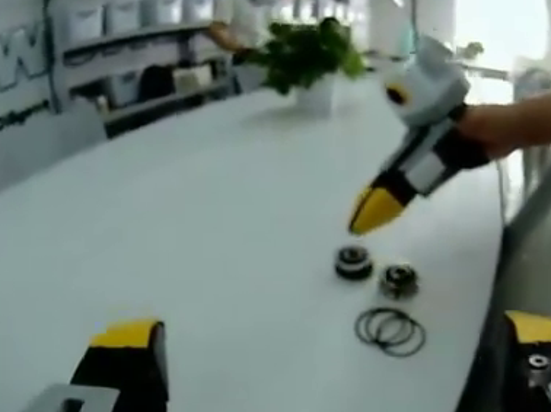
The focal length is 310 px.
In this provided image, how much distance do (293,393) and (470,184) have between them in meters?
0.43

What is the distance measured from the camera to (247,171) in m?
0.61

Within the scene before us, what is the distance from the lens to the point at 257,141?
761mm

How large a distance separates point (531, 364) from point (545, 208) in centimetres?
32.8

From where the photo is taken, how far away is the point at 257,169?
0.61 m

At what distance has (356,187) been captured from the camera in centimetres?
49.6

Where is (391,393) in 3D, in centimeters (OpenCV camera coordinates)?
(8.3, 15.0, 19.8)

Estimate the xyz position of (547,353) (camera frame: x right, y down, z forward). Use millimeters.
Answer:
(80, 49, 60)

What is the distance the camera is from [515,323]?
81 millimetres

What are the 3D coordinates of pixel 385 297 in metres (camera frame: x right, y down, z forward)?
(0.107, 0.094, 0.287)

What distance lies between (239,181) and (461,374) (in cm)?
47.3

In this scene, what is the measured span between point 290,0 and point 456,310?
145.26 inches

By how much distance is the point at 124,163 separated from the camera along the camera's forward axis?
0.76m

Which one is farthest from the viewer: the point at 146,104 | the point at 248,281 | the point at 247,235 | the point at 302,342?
the point at 146,104

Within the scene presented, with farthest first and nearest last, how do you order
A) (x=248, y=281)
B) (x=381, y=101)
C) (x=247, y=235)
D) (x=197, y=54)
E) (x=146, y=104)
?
(x=197, y=54) → (x=146, y=104) → (x=381, y=101) → (x=247, y=235) → (x=248, y=281)

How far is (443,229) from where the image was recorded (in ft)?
1.18

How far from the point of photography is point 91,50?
6.017 feet

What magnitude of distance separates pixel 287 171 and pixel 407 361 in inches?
16.75

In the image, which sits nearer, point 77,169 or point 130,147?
point 77,169

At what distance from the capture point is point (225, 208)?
19.24 inches

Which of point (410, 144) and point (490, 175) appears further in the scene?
point (490, 175)

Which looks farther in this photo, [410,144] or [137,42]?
[137,42]

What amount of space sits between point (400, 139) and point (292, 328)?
55.3 centimetres
